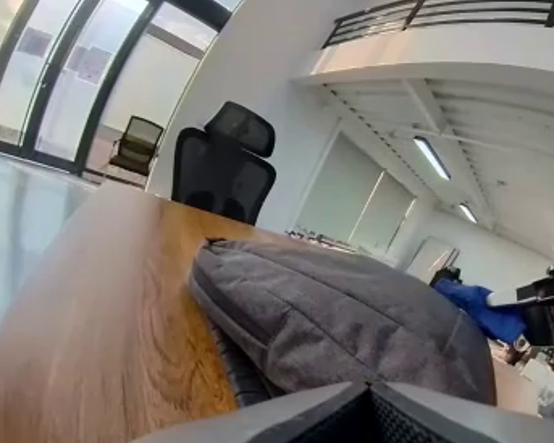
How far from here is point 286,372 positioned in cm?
17.6

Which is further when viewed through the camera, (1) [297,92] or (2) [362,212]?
(2) [362,212]

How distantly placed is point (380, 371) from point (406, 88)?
2873 mm

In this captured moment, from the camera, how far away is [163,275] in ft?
1.244

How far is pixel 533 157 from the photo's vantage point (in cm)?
176.1

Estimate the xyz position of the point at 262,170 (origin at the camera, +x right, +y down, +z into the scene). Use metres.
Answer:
(-0.080, -0.266, 1.333)

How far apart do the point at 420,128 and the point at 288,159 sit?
2098 millimetres

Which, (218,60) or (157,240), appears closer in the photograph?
(157,240)

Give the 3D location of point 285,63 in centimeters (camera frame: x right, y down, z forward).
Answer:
(-1.1, -232.7, 348.0)

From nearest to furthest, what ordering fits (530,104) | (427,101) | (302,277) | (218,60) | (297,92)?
(302,277), (530,104), (427,101), (218,60), (297,92)

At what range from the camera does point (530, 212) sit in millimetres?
2595

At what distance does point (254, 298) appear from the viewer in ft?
0.735

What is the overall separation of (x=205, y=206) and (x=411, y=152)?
157.87 inches

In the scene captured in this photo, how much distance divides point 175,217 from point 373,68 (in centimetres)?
247.4

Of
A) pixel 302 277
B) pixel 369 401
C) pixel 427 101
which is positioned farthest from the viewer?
pixel 427 101

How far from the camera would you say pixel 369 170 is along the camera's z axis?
4653 millimetres

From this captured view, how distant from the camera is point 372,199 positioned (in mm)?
4534

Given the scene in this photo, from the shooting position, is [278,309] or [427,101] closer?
[278,309]

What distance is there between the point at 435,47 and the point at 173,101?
3.300 metres

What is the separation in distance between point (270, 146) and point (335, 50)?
255.1 cm

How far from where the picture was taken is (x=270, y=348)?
0.195 m

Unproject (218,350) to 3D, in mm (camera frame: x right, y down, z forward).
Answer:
(-72, 139, 260)

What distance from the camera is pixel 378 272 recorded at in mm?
257
